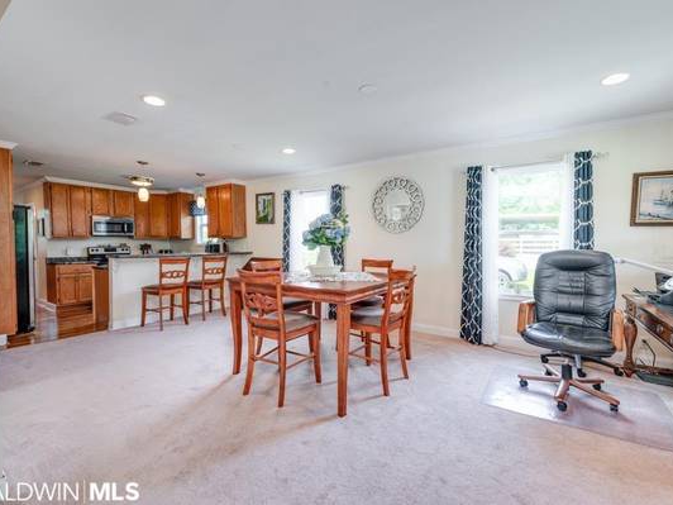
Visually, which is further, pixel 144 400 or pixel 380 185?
pixel 380 185

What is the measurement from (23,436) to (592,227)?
15.4ft

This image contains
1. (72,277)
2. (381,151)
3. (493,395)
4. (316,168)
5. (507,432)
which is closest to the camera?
(507,432)

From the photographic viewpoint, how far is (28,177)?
581 centimetres

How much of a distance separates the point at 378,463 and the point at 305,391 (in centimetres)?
95

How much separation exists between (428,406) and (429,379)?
18.4 inches

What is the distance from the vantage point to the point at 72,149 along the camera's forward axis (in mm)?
4013

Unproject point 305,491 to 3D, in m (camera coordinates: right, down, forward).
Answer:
(-0.14, 1.15, 1.51)

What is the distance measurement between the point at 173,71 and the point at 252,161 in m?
2.41

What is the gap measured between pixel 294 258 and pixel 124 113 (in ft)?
9.93

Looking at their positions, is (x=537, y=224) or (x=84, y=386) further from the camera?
(x=537, y=224)

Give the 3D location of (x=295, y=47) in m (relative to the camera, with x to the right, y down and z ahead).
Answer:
(-0.24, -1.20, 1.84)

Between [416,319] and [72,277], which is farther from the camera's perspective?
[72,277]

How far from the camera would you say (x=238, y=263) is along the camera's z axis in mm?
5938

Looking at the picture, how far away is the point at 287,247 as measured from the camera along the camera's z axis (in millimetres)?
5322

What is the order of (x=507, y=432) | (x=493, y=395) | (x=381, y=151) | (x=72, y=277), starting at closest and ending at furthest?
(x=507, y=432)
(x=493, y=395)
(x=381, y=151)
(x=72, y=277)

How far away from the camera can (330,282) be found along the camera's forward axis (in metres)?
2.65

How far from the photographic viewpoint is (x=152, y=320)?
4772 mm

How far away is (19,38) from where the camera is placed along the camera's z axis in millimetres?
1806

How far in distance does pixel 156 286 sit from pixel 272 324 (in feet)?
9.52

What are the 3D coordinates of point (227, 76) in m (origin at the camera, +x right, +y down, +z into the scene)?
(-0.75, -1.22, 2.19)

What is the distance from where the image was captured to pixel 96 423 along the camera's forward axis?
212 cm

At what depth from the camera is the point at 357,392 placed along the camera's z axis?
247cm
